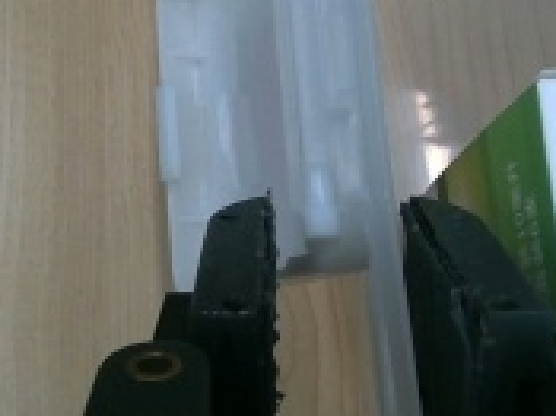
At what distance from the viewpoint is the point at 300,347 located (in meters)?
0.182

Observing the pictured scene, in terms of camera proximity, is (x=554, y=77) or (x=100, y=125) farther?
(x=100, y=125)

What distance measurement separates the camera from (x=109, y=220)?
0.190m

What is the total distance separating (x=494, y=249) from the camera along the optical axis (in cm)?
8.4

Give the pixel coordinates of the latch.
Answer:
(169, 134)

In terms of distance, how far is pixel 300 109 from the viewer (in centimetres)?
8.1

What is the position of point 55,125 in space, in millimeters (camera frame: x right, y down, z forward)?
(-63, -23, 195)

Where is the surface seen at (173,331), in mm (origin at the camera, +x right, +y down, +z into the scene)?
(-12, 15, 82)

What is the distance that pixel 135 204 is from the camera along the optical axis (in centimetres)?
19.1

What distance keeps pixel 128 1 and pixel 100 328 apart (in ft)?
0.310

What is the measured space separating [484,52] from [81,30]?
4.58 inches

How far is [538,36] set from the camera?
19.8cm

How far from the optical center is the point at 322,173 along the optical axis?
8.0cm

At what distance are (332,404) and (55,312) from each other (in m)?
0.078

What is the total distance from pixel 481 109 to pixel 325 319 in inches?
2.88

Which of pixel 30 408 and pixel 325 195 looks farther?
pixel 30 408

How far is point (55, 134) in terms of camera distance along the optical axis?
0.640 ft

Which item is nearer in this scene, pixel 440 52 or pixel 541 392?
pixel 541 392
